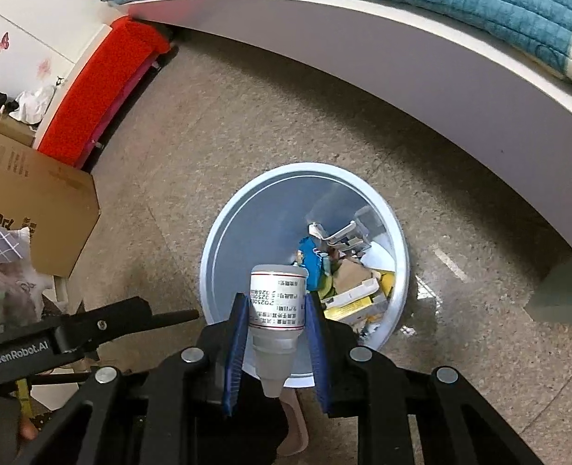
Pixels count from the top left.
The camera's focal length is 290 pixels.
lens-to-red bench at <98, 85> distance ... 990 mm
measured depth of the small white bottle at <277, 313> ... 114 mm
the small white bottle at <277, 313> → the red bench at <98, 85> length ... 1420 mm
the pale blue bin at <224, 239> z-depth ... 375 mm
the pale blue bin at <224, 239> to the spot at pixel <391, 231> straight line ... 215 mm
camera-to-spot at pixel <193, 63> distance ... 1028 mm
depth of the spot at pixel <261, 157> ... 710 mm
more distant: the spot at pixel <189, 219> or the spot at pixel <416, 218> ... the spot at pixel <189, 219>
